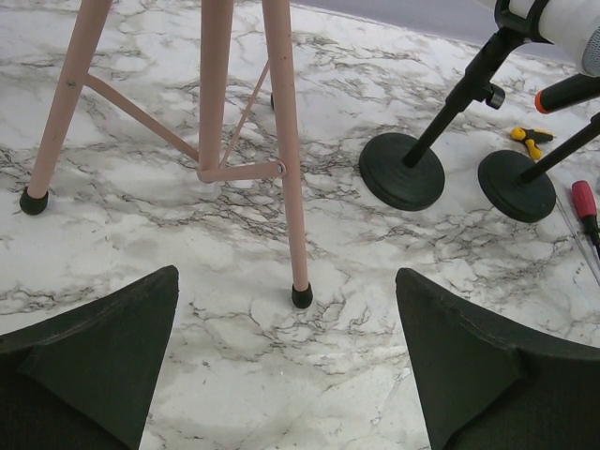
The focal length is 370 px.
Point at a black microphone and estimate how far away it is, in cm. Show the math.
Location: (577, 89)
Edge pixels: (563, 80), (572, 105)
Size in the image = sqrt((572 - 563)**2 + (105 - 80)**2) = 27 px
Physical size ~ 3.2 cm
Distance = focal length * physical size / size in the image = 370 * 3.2 / 27 = 43.9 cm
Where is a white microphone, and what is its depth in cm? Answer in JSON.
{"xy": [569, 22], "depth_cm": 23.9}
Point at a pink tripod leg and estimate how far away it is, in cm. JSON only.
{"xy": [92, 14], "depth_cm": 20.0}
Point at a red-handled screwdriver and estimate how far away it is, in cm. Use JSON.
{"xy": [582, 192], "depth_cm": 51.3}
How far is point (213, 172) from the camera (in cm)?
32.5
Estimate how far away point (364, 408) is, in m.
0.323
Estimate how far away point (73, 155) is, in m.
0.367
